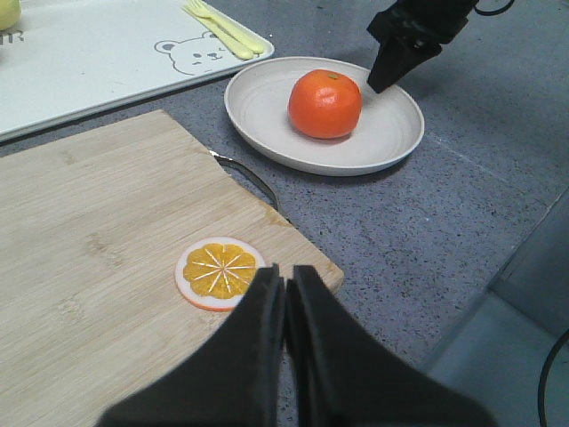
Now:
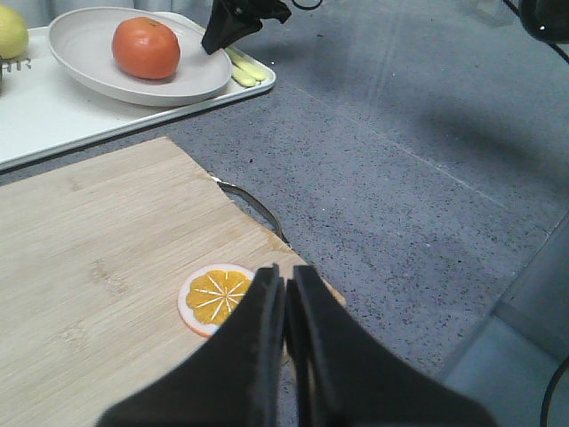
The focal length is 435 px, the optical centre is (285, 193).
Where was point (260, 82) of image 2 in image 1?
[258, 55]
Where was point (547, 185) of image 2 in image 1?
[548, 159]
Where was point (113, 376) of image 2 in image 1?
[110, 347]
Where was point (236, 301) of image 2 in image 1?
[233, 274]
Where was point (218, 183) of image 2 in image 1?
[215, 157]
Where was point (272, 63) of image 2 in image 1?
[270, 36]
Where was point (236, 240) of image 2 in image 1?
[234, 214]
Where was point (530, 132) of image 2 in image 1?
[532, 106]
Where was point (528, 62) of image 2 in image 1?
[532, 35]
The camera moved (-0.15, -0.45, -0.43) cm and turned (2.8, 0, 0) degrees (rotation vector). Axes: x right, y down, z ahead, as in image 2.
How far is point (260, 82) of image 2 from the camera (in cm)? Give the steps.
Same point in image 1: (258, 55)
Lens distortion: small
Corrected for the turn = (258, 55) rotated by (-2.8, 0, 0) degrees = (258, 78)
Parallax in y = 78 - 82 = -4 px, too small to triangulate
Depth ≈ 56.1 cm
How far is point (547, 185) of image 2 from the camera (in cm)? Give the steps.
Same point in image 1: (548, 159)
Lens distortion: small
Corrected for the turn = (548, 159) rotated by (-2.8, 0, 0) degrees = (547, 180)
Parallax in y = 180 - 185 = -5 px, too small to triangulate
Depth ≈ 46.3 cm
